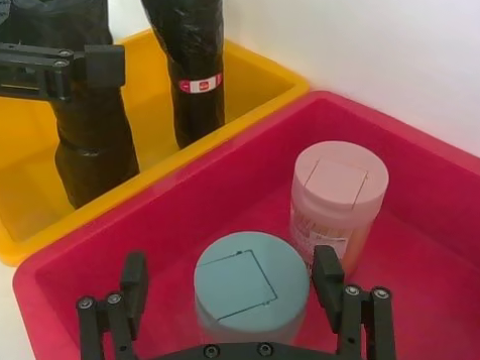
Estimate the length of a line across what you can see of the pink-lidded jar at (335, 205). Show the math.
True size ≈ 4.5 cm
Edges: (290, 198), (378, 213)
Size in pixels = √((378 − 290)² + (213 − 198)²) = 89 px
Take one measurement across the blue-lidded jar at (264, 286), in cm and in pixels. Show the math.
True size ≈ 4.7 cm
Edges: (195, 286), (309, 286)
Size in pixels = 309 − 195 = 114 px
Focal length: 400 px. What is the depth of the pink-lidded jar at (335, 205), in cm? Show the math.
Depth = focal length × true size ÷ size in pixels = 400 × 4.5 ÷ 89 = 20.2 cm
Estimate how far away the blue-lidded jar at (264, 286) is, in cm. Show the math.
Depth = focal length × true size ÷ size in pixels = 400 × 4.7 ÷ 114 = 16.5 cm
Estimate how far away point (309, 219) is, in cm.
21.2
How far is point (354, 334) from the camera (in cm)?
13.3
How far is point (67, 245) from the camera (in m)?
0.198
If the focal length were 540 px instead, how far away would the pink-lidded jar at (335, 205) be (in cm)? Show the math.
Depth = focal length × true size ÷ size in pixels = 540 × 4.5 ÷ 89 = 27.3 cm
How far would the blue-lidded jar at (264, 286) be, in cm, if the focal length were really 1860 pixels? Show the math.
Depth = focal length × true size ÷ size in pixels = 1860 × 4.7 ÷ 114 = 76.7 cm
